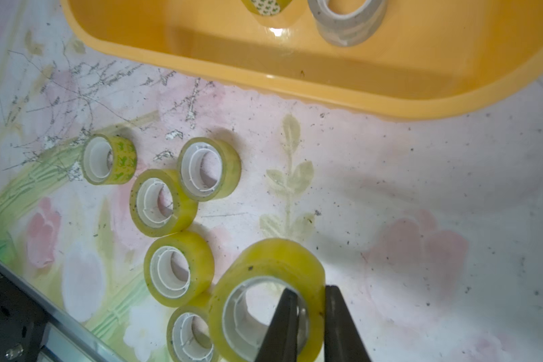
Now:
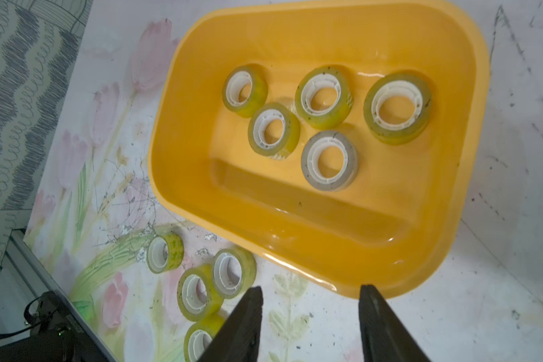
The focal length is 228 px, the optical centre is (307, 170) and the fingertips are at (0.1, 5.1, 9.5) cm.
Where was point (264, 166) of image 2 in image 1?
[248, 31]
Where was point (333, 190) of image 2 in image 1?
[356, 28]
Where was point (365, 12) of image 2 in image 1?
out of view
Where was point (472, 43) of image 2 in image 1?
out of view
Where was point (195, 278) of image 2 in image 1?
[156, 184]
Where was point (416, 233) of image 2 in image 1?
[472, 81]
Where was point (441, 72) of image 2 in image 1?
out of view
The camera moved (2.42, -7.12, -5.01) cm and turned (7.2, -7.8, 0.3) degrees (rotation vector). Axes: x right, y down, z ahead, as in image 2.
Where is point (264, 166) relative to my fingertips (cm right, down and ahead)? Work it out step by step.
Match in image 1: (248, 31)
Lens distortion: small
Without the rotation = (248, 31) rotated by (-7.2, 7.8, -0.3) degrees = (282, 71)
Parallax in y = 71 - 166 = -95 px
Pixels from centre = 71 - 170 = -99 px
Depth = (focal length * move down - pixels from centre * move ahead) / parallax = (228 * (-7.12) - (-99) * (-5.01)) / (-95) = (-1623.36 - 495.99) / (-95) = -2119.35 / (-95) = 22.3 cm
Right of the camera = (x - centre x) * depth / focal length = (264 - 307) * 22.3 / 228 = -4.2 cm
Down from the camera = (y - centre y) * depth / focal length = (166 - 170) * 22.3 / 228 = -0.4 cm
From the fingertips = (right, down, depth) - fingertips = (-4.2, -0.4, 22.3) - (0.1, 5.1, 9.5) = (-4.3, -5.5, 12.8) cm
Between the fingers? no
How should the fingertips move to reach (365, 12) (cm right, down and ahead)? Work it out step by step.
Match in image 1: out of view, so can't triangulate
Depth ~ 14.6 cm
Right of the camera ~ 3.7 cm
Down from the camera ~ -9.5 cm
From the fingertips = (right, down, depth) - fingertips = (3.7, -9.5, 14.6) - (0.1, 5.1, 9.5) = (3.6, -14.6, 5.1) cm
Between the fingers? no
